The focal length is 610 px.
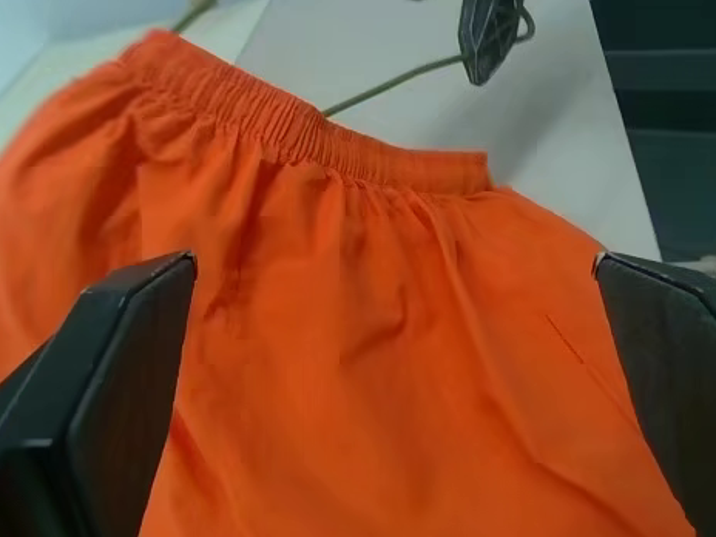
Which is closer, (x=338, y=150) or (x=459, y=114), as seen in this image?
(x=338, y=150)

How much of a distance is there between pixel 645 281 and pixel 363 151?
26.0cm

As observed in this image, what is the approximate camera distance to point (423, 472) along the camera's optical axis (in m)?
0.263

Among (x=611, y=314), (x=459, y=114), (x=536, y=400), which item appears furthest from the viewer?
(x=459, y=114)

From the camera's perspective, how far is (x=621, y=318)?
10.0 cm

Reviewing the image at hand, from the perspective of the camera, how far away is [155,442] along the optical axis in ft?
0.272

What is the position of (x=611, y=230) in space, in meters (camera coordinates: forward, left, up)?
(0.355, -0.146, 0.022)

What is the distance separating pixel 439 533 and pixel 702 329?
20.5 centimetres

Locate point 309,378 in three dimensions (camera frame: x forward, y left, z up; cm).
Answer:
(27.7, 2.2, -4.9)

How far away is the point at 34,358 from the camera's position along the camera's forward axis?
68mm

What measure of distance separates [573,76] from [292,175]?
273 millimetres

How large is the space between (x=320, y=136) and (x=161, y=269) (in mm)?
245

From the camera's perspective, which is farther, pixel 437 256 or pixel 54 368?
pixel 437 256

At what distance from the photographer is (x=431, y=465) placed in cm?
26.5

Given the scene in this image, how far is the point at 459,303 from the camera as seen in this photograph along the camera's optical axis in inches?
12.17

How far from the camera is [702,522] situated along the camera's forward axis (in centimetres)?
8.0

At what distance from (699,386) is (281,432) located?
0.706 feet

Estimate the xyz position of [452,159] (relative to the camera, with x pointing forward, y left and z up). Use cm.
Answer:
(36.7, -5.7, 6.6)

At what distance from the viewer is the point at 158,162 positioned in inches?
11.43

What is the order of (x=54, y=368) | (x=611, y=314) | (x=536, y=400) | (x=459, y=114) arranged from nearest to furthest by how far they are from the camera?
(x=54, y=368) < (x=611, y=314) < (x=536, y=400) < (x=459, y=114)

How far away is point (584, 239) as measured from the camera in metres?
0.337

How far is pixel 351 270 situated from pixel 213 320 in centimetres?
7.3

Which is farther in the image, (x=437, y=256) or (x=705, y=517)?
(x=437, y=256)
